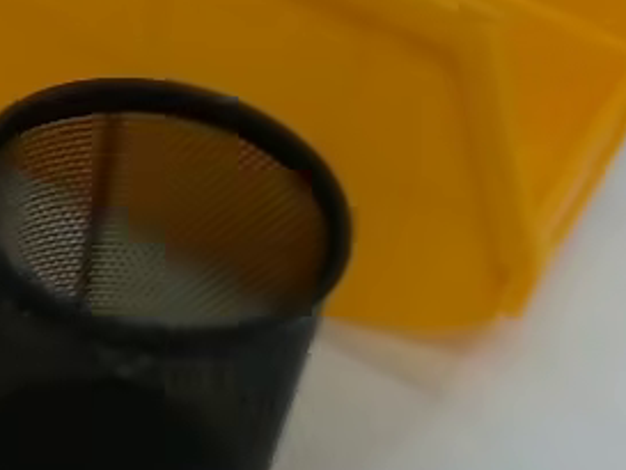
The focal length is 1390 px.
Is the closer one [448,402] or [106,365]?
[106,365]

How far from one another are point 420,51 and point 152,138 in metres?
0.07

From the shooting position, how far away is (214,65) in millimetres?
385

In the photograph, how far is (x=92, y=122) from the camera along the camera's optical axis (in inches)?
12.54

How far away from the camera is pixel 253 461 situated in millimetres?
310

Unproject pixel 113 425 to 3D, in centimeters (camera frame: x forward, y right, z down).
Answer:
(28.1, -4.0, 3.9)

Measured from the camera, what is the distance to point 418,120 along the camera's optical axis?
367 mm

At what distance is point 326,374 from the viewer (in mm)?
409

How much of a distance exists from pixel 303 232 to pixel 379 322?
0.361 ft

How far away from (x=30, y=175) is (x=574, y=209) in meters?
0.18

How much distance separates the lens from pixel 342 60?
0.37 metres

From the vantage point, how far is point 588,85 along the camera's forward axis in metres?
0.47

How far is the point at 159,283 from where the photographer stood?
350 millimetres

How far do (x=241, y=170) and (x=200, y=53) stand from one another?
0.07 meters

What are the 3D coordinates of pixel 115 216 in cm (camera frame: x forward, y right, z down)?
(33.7, -4.8, -0.5)

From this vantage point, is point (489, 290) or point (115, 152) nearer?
point (115, 152)

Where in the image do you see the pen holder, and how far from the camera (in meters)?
(122, 395), 0.274 meters
